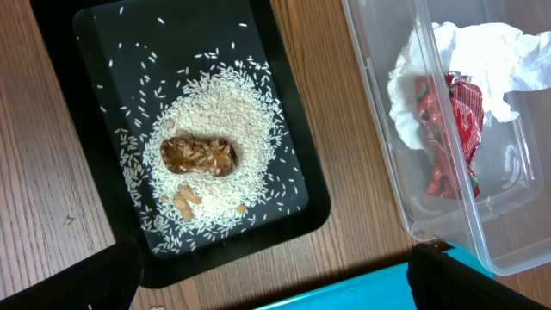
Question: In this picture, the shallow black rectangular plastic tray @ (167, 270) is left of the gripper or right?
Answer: That's left.

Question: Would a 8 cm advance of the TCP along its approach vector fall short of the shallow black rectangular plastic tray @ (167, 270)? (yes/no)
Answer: Yes.

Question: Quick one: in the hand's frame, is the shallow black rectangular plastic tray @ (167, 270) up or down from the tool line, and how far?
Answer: It's 14.3 cm down in the gripper's frame.

